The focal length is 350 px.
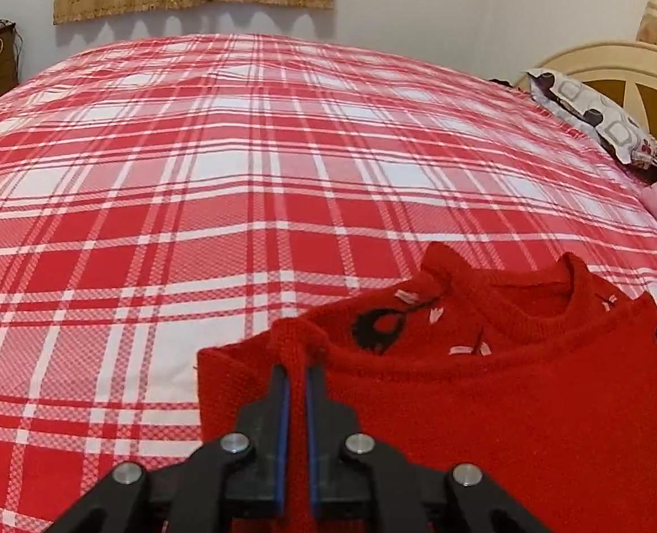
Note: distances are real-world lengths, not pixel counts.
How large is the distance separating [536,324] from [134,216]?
0.267 m

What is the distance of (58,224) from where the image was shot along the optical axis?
0.609 feet

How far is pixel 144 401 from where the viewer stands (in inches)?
4.90

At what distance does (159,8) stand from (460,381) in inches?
79.10

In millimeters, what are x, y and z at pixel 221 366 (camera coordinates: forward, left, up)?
(109, 36, -34)

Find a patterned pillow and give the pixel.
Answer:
[603,122]

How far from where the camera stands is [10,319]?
129 mm

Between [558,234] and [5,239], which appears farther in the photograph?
[558,234]

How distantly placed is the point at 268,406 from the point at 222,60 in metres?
0.656

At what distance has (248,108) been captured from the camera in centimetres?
36.3

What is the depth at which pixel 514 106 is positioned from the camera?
789 mm

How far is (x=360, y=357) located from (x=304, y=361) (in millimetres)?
33

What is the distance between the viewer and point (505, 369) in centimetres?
15.5

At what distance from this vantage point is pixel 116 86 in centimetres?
40.4

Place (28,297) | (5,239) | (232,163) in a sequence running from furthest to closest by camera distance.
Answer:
(232,163) → (5,239) → (28,297)

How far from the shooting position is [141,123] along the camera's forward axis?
1.005ft

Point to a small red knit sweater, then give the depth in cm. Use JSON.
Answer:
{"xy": [535, 411], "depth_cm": 13.9}

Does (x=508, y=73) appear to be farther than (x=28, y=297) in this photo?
Yes

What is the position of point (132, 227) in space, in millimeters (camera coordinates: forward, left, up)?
(194, 124, 26)
